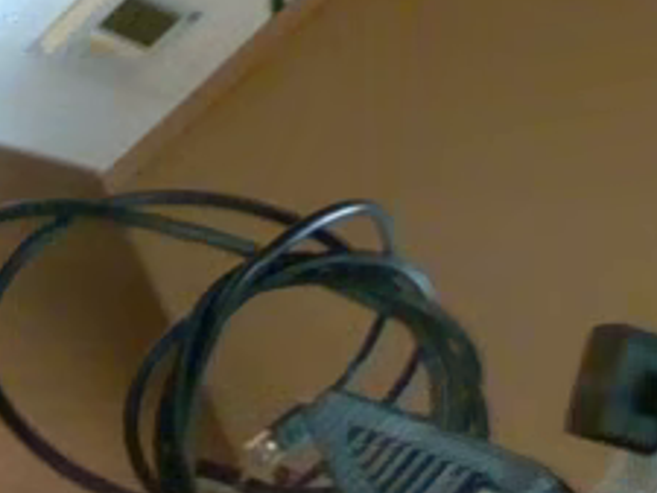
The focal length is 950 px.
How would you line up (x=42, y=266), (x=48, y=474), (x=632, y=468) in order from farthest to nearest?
(x=42, y=266), (x=48, y=474), (x=632, y=468)

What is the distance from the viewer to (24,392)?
84.4 cm

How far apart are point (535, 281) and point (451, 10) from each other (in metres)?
0.292

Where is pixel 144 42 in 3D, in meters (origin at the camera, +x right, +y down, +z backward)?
(-0.192, -0.211, -1.027)

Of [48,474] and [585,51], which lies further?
[585,51]

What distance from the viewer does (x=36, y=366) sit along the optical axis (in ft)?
2.881

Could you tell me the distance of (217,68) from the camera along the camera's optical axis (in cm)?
112.9

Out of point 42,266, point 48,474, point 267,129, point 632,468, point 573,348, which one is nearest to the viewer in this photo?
point 632,468

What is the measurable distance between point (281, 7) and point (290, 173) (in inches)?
7.22

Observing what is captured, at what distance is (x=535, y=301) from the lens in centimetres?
91.6

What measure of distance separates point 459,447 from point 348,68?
786mm

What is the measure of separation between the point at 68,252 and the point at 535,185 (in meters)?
0.496

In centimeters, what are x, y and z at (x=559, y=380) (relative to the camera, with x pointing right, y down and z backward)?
(22.1, 12.9, -89.6)

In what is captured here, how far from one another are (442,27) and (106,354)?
18.92 inches

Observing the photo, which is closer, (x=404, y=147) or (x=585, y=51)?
(x=585, y=51)

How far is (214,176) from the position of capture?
1.125 metres

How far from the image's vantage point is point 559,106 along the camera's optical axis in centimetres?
92.1

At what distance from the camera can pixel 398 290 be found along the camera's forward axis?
0.327m

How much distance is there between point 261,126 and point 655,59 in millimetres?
437

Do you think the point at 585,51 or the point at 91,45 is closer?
the point at 585,51

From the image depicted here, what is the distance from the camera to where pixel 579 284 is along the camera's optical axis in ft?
2.936

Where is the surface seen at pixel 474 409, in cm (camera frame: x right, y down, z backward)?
(5.1, 5.7, -32.8)

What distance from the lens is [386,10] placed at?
1.032 m
